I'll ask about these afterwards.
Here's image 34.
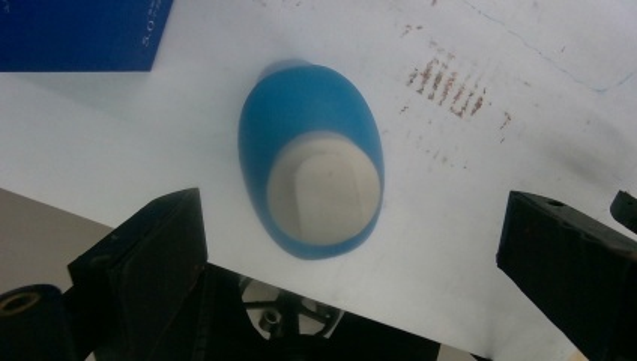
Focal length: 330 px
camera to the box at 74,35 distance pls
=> approximately 139 mm
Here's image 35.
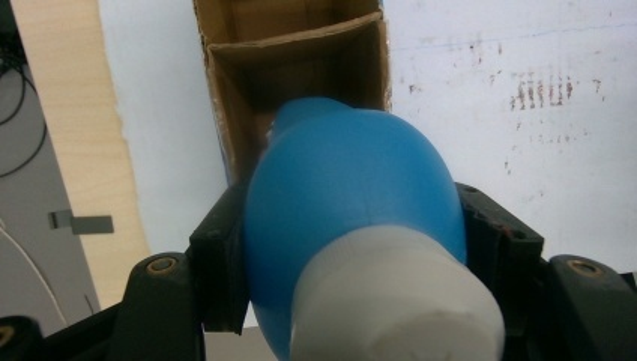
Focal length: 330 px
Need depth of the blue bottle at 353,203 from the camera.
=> approximately 68 mm
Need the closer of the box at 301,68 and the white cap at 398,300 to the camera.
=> the white cap
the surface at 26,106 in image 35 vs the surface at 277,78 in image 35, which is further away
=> the surface at 26,106 in image 35
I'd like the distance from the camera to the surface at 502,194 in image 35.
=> approximately 382 mm
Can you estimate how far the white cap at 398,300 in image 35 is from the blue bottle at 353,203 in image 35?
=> approximately 24 mm
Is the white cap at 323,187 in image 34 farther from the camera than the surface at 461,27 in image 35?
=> nope
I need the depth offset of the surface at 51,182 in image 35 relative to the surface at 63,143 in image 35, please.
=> approximately 652 mm
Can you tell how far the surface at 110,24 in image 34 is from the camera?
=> approximately 162 mm
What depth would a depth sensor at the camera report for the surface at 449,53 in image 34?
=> approximately 269 mm
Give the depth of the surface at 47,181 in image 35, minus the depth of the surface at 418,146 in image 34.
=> 703 mm
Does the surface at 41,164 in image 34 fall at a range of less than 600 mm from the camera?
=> yep
